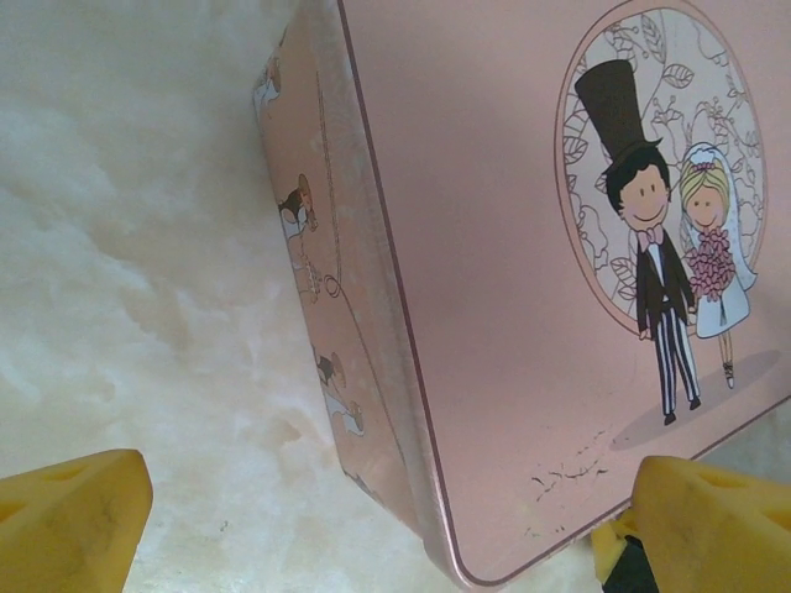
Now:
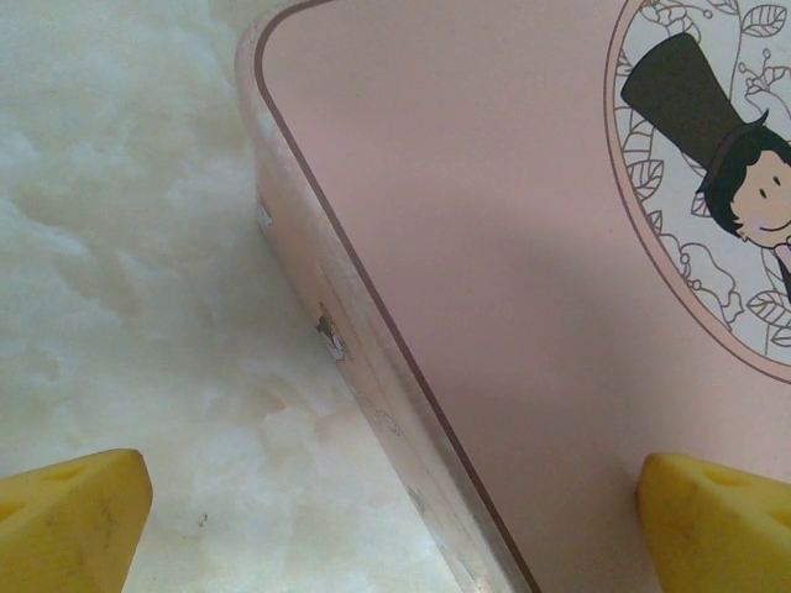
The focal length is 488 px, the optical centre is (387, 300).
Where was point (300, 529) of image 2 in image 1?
[299, 535]
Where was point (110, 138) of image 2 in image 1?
[180, 183]
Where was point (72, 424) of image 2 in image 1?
[122, 441]
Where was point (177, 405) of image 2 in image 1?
[213, 430]
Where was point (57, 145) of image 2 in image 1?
[132, 183]
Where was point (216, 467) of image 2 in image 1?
[240, 483]
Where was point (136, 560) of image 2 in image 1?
[166, 556]
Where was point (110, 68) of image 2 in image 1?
[188, 115]
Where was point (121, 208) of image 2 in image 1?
[184, 250]
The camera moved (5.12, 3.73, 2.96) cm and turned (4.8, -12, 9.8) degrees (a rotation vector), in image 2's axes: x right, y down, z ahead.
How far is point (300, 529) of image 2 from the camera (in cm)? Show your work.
Match in image 1: (299, 535)
Lens distortion: small
Corrected for the turn = (299, 535) rotated by (-4.8, 12, -9.8) degrees = (446, 589)
Shift in x = 446 - 300 = 146 px
Pixels from centre = 446 - 387 = 59 px
Depth = (focal length * move right - pixels from centre * move ahead) / shift = (488 * 5.12 - 59 * 2.96) / 146 = (2498.56 - 174.64) / 146 = 2323.92 / 146 = 15.9 cm
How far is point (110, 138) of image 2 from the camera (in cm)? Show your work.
Match in image 1: (180, 183)
Lens distortion: small
Corrected for the turn = (180, 183) rotated by (-4.8, 12, -9.8) degrees = (282, 257)
Shift in x = 282 - 110 = 172 px
Pixels from centre = 282 - 387 = -105 px
Depth = (focal length * move right - pixels from centre * move ahead) / shift = (488 * 5.12 - (-105) * 2.96) / 172 = (2498.56 - (-310.8)) / 172 = 2809.36 / 172 = 16.3 cm
